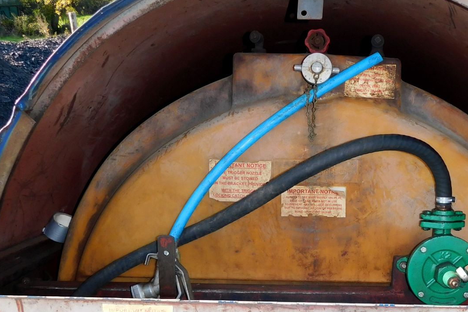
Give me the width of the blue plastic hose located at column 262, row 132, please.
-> 0.02 m.
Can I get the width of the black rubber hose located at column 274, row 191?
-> 0.04 m.
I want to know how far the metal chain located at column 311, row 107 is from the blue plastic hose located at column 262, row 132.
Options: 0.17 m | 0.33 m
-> 0.17 m
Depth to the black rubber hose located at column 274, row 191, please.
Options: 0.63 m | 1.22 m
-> 1.22 m
